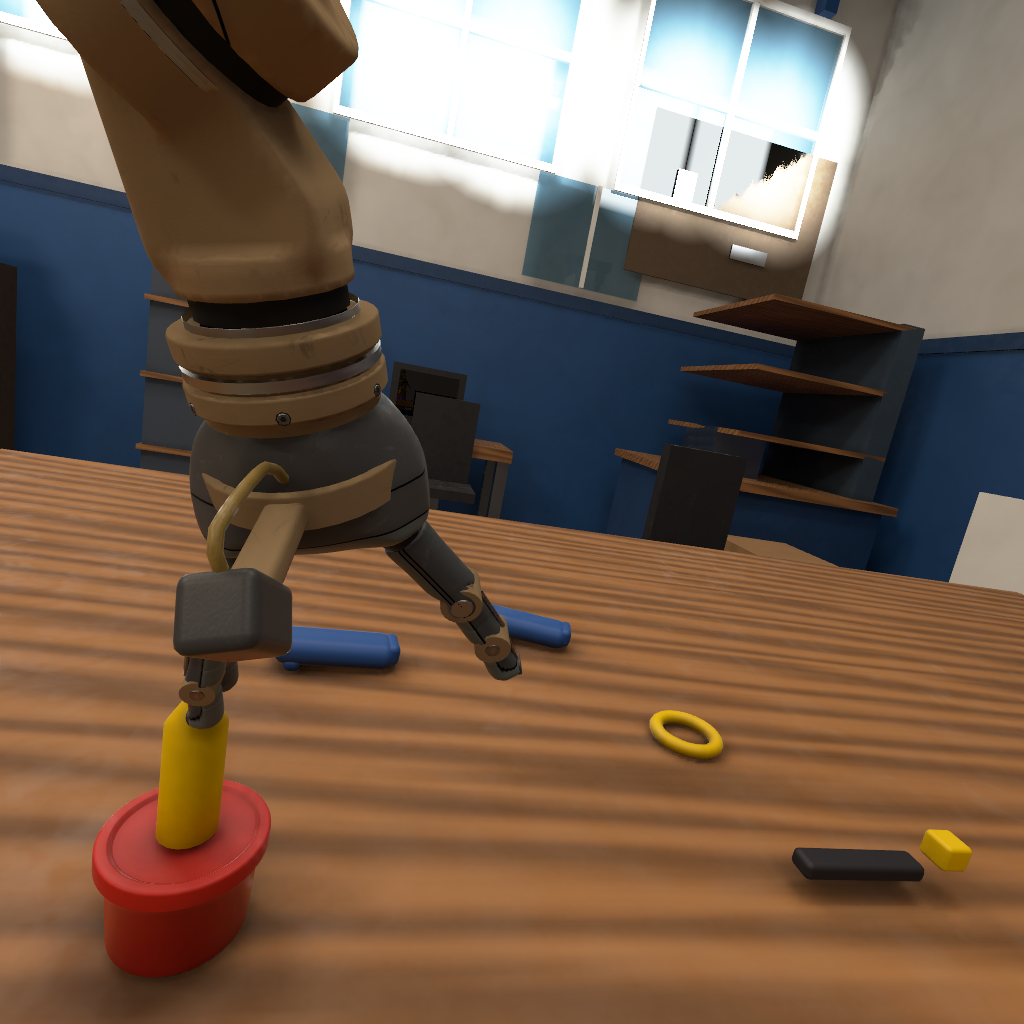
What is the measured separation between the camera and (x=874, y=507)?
3429 millimetres

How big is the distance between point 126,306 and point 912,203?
5341 mm

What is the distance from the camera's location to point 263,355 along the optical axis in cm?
14.9

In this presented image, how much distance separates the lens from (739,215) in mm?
4375

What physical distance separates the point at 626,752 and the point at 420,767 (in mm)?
178

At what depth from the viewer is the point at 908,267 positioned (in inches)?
152.94

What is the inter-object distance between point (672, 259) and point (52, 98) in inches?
163.82

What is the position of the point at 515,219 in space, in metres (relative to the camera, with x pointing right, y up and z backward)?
(0.025, 2.110, -4.181)

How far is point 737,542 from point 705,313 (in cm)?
180.5

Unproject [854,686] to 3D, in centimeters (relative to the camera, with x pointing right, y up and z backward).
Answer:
(43.0, -21.9, -72.7)

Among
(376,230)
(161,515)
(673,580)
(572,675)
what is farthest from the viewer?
(376,230)

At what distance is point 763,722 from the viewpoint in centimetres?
58.8

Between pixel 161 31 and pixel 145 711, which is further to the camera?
pixel 145 711

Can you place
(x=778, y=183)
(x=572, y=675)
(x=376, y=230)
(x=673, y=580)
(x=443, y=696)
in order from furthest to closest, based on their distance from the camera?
(x=778, y=183)
(x=376, y=230)
(x=673, y=580)
(x=572, y=675)
(x=443, y=696)

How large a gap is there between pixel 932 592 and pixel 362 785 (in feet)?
4.970

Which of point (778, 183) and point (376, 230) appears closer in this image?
point (376, 230)

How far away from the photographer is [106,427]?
401.7 cm

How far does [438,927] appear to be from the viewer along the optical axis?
0.300 meters

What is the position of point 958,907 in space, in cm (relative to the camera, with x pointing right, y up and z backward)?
(29.5, -26.1, -38.3)

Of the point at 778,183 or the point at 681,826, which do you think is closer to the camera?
the point at 681,826

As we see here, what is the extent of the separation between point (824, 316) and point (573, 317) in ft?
5.686

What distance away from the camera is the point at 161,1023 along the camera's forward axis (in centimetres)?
23.6

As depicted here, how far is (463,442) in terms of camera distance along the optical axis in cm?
375.1
